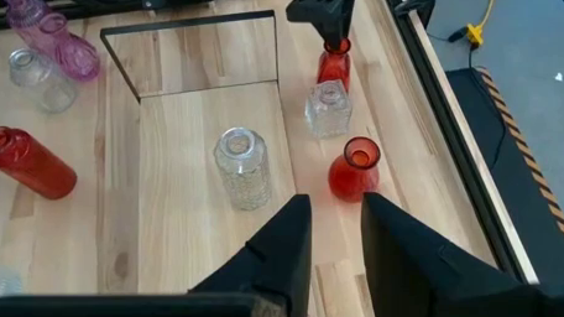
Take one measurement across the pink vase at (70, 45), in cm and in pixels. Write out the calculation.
Actual size ≈ 4.9 cm
Endpoints: (55, 60), (79, 37)
Size in pixels = √((79 - 55)² + (60 - 37)²) = 33 px
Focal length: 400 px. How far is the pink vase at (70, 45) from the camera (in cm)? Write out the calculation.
Depth = focal length · actual size / size in pixels = 400 · 4.9 / 33 = 59.4 cm
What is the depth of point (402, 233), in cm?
8.0
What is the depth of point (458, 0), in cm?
194.2
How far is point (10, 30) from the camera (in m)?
0.69
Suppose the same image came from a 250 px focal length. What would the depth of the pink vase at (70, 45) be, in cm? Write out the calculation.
Depth = focal length · actual size / size in pixels = 250 · 4.9 / 33 = 37.1 cm
